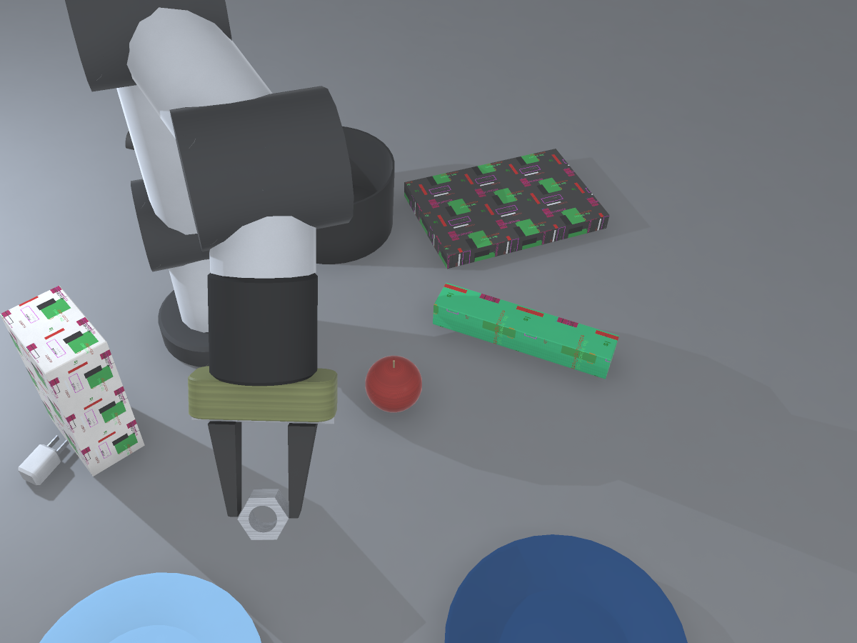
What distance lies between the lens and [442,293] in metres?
1.029

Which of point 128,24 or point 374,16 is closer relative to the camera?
point 128,24

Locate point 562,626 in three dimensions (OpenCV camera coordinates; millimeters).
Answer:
(122, 279, 790)

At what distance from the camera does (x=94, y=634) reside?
76.6 cm

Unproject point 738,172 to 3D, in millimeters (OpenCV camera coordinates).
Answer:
(454, -218, 1266)

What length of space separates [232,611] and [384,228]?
52.6 centimetres

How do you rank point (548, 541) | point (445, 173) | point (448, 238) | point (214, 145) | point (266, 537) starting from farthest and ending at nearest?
point (445, 173)
point (448, 238)
point (548, 541)
point (266, 537)
point (214, 145)

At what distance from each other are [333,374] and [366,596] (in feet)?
0.962

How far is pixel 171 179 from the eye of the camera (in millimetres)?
761

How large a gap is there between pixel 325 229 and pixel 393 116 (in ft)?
1.135

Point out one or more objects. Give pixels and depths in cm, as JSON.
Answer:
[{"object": "nut", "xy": [260, 527], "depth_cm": 62.8}, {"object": "box", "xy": [525, 330], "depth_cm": 99.3}]

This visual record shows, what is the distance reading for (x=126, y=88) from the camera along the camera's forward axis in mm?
654

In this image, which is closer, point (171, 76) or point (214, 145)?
point (214, 145)

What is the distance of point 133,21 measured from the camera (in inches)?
22.75

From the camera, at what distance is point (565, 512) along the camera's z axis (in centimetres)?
87.4

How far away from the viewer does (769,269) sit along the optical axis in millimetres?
1127

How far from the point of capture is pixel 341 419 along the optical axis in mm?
944

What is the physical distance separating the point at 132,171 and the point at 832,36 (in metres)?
1.222
